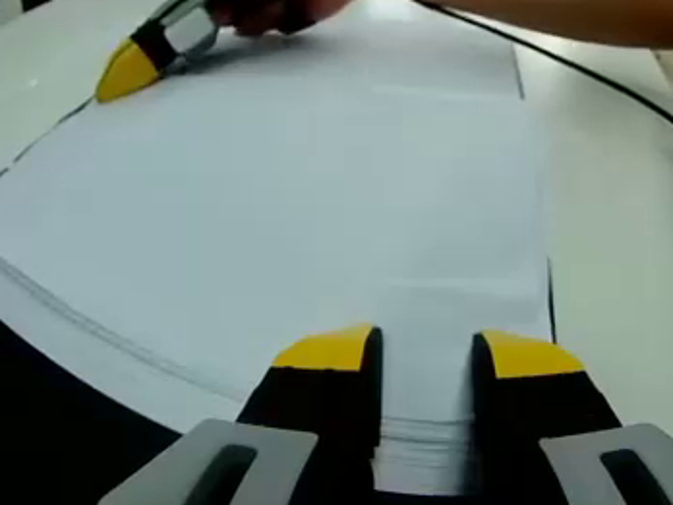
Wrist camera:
The bound document @ (x=306, y=192) is at a depth of 183 mm.
Seen from the camera, point (x=480, y=66) lies at a depth of 279 mm.
The distance from the camera to point (x=244, y=397) is 120 mm.
The distance between the camera and point (x=291, y=180) comes out to 189 mm.
Looking at point (x=339, y=221) and point (x=422, y=297), the one further back is point (x=339, y=221).
Measured in 3D, the distance from the bound document @ (x=306, y=192) to point (x=339, y=221) is 24 mm.
From the lens, point (x=91, y=318) is about 138 mm away.
